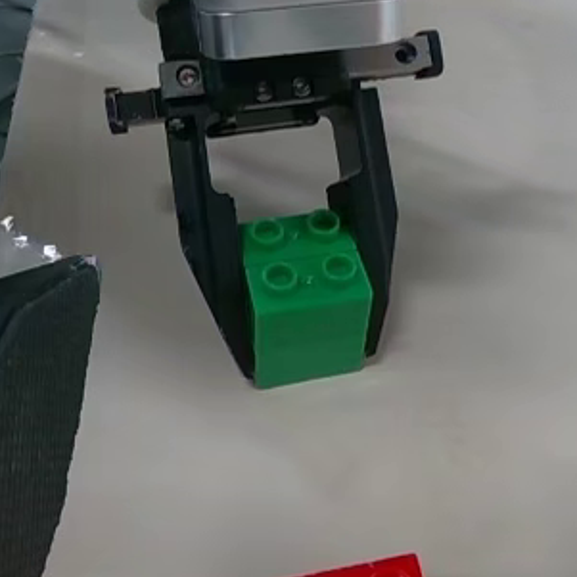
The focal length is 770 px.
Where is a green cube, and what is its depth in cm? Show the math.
Location: (309, 288)
Endpoints: (300, 216), (317, 376)
Size in pixels = √((317 - 300)² + (376 - 216)²) = 161 px
Actual size ≈ 4.3 cm
Distance = focal length × actual size / size in pixels = 770 × 4.3 / 161 = 20.6 cm
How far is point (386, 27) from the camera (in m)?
0.158
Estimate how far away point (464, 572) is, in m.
0.170
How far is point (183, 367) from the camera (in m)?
0.211
